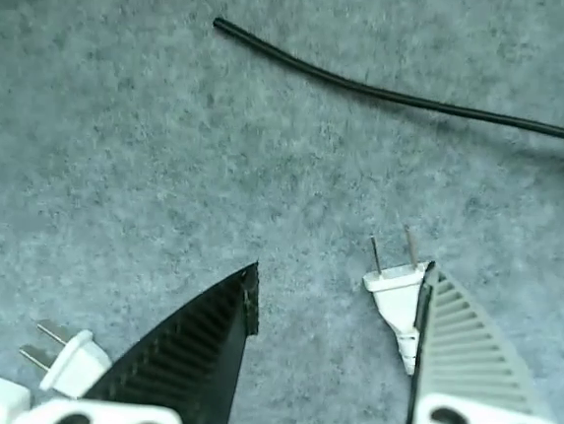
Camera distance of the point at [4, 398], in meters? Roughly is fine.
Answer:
approximately 0.18 m
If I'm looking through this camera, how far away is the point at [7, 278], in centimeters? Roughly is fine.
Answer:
approximately 19 cm
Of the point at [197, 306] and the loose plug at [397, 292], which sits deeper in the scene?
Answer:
the loose plug at [397, 292]
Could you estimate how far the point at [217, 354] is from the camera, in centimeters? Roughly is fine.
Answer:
approximately 10 cm
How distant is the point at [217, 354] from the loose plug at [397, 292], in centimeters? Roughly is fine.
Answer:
approximately 9 cm
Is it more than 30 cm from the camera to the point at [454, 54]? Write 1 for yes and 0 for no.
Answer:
0
